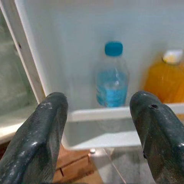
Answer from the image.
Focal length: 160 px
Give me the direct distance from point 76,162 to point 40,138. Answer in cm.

Roughly 51.5 centimetres.

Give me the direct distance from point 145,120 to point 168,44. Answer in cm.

Roughly 24.6 centimetres.

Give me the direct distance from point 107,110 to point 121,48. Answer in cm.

Roughly 11.4 centimetres.

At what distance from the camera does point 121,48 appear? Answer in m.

Roughly 0.255 metres.

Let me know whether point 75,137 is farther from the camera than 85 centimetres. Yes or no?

No.

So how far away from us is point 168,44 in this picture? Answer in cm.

Roughly 27.8 centimetres.

